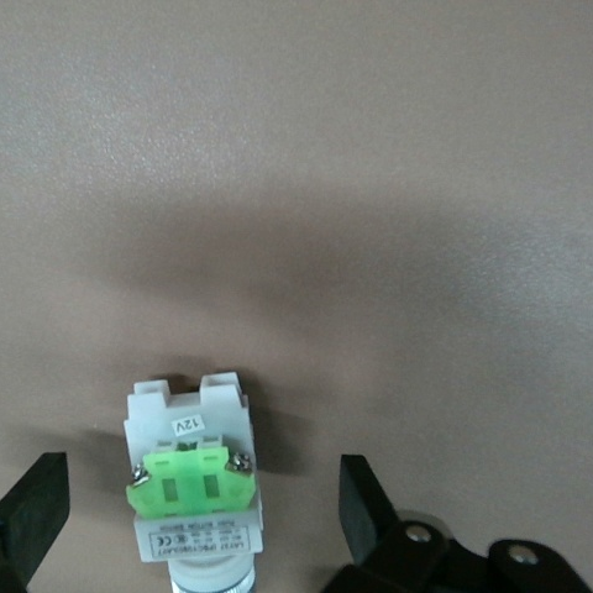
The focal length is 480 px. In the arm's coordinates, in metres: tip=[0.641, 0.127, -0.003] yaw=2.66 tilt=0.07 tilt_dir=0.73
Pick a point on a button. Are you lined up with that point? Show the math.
Button: at (198, 496)
Where the gripper would land: (203, 482)
Offset right in the picture ≈ 0.000 m
Offset up in the picture ≈ 0.010 m (as if seen from straight overhead; perspective puts the point's pixel below the landing spot)
Picture right, in the arm's axes = (cos(yaw), sin(yaw)) = (cos(2.66), sin(2.66)) = (-0.886, 0.463)
Picture up, in the arm's axes = (-sin(yaw), cos(yaw)) = (-0.463, -0.886)
Move = offset right * picture right + offset up * picture up = 0.000 * (-0.886, 0.463) + 0.010 * (-0.463, -0.886) = (-0.005, -0.009) m
Goal = tip + move = (0.641, 0.127) + (-0.005, -0.009) = (0.636, 0.118) m
Distance to move = sqrt((-0.005)^2 + (-0.009)^2) = 0.010 m
Lined up (within 0.02 m)? 0.010 < 0.02, so yes
